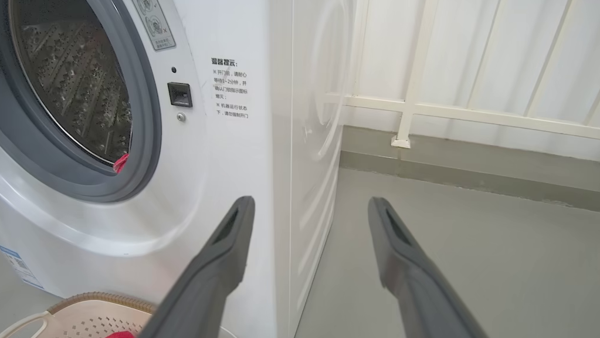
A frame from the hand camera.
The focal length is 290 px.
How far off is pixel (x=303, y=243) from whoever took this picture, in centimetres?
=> 42.9 centimetres
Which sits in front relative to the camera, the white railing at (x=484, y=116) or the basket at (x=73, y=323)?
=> The basket
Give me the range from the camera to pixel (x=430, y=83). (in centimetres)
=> 98.2 centimetres
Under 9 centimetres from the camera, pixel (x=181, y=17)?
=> No
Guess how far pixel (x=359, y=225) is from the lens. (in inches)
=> 30.9 inches
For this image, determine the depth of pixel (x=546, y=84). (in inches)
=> 35.1 inches
